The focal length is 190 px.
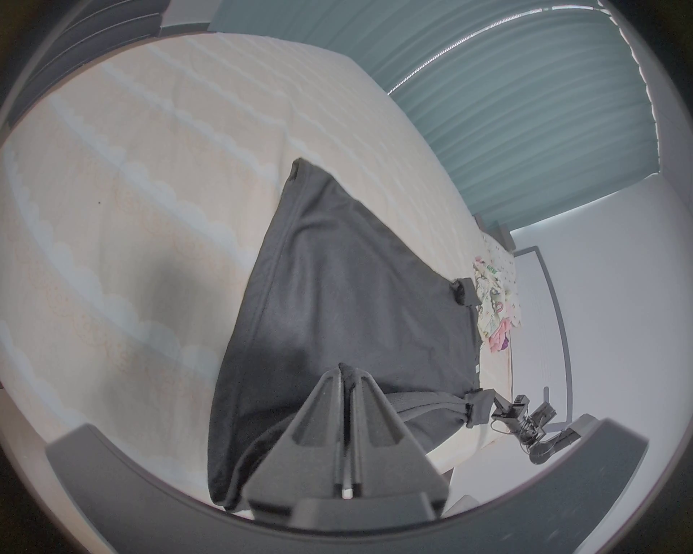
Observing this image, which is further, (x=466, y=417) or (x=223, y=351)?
(x=466, y=417)

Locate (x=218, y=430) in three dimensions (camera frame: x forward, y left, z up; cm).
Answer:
(8.1, 7.7, -9.3)

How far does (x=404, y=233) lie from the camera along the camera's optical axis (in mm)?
305

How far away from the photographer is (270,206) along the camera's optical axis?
0.150 m

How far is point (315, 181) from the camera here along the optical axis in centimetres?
18.7

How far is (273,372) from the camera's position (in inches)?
4.62

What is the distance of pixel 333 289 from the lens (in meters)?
0.169

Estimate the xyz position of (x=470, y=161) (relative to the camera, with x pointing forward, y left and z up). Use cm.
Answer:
(119.2, -100.0, 93.0)

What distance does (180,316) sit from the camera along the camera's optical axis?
0.292 feet

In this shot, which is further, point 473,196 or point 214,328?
point 473,196

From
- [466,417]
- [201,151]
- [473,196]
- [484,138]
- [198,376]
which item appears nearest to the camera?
[198,376]

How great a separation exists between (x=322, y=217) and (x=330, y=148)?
0.132 m

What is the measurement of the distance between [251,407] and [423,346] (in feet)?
0.751

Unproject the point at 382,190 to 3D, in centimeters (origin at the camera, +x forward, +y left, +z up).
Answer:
(29.6, -6.2, 14.4)

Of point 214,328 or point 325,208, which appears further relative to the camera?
point 325,208

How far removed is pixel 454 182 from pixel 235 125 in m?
1.781

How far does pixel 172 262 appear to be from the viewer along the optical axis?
0.092 meters

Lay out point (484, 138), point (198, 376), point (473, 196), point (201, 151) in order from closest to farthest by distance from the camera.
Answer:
point (198, 376), point (201, 151), point (484, 138), point (473, 196)

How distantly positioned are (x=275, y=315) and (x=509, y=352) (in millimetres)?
1566

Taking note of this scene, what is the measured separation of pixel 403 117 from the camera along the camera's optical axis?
761 millimetres

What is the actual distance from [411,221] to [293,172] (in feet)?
0.802

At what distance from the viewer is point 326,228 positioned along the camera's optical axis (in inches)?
7.18

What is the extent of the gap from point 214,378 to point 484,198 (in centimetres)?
206.7
